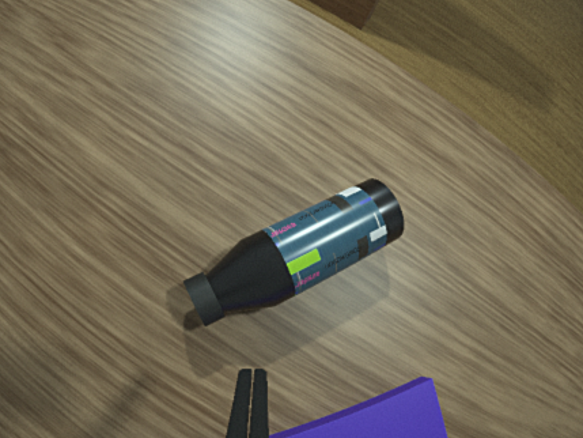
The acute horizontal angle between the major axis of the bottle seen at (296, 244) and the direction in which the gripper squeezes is 28°.
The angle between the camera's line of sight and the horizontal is 71°.
